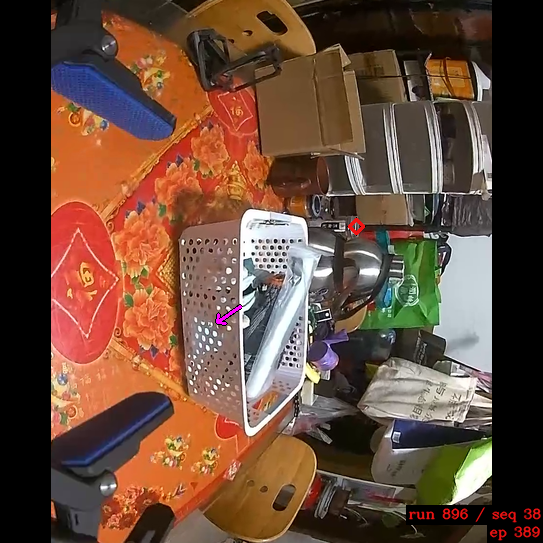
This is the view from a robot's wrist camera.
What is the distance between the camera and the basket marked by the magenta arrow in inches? I'd say 14.0 in.
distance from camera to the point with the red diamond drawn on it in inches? I'd estimate 28.6 in.
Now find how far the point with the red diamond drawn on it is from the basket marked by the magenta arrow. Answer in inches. Roughly 19.5 in.
